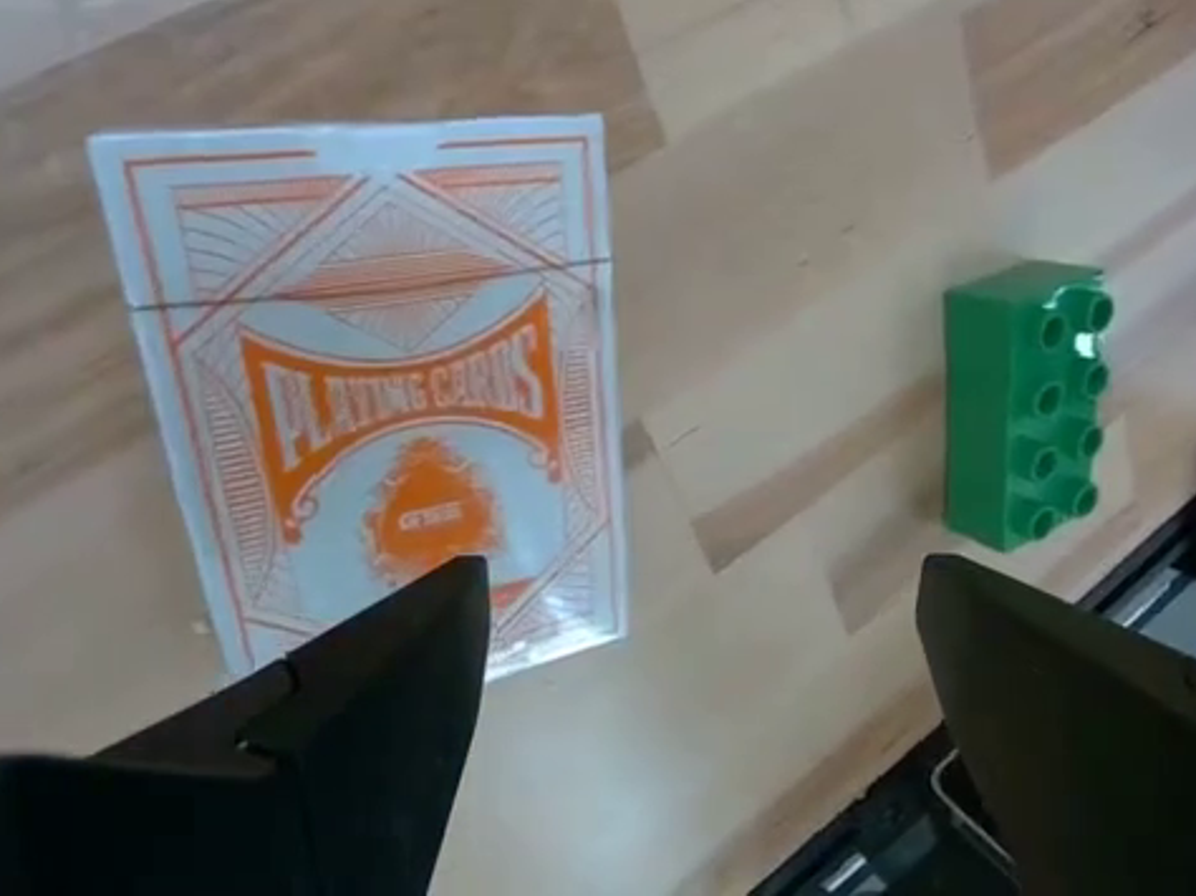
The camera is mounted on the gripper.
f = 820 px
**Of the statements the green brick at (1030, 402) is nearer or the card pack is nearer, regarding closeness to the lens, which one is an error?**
the green brick is nearer

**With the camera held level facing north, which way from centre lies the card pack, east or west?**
west

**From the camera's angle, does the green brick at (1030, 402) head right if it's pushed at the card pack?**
no

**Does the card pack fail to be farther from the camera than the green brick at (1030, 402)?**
yes

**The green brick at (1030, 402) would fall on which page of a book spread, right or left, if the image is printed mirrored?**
left

